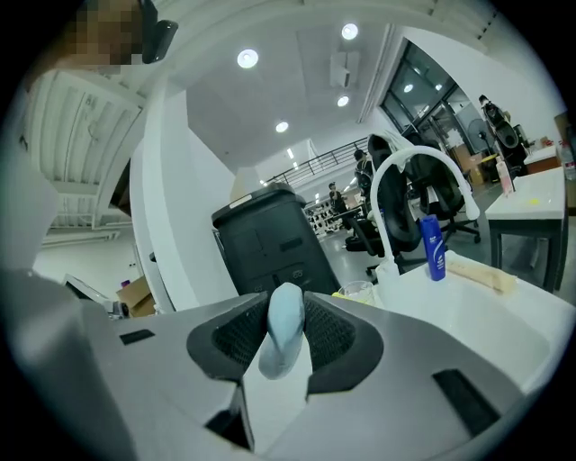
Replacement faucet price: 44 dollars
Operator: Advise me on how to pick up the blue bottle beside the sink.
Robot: Grip it gently around the middle and keep it upright so that it doesn't tip over or leak.
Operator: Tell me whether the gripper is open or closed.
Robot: The gripper is closed around a pale, rounded object.
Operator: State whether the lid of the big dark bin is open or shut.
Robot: Shut
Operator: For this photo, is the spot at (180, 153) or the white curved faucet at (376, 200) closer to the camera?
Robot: the white curved faucet at (376, 200)
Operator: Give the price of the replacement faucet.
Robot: 44 dollars
